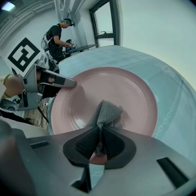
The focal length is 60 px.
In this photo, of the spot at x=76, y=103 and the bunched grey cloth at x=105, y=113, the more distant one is the spot at x=76, y=103.
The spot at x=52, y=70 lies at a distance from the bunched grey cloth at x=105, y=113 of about 2695 mm.
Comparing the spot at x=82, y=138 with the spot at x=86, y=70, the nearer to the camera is the spot at x=82, y=138.
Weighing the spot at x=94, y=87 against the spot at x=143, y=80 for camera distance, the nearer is the spot at x=143, y=80.
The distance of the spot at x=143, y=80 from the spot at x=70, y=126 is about 223 mm.
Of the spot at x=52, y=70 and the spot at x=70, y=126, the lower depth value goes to the spot at x=70, y=126.
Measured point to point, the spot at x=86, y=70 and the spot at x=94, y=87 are 71 mm apart.
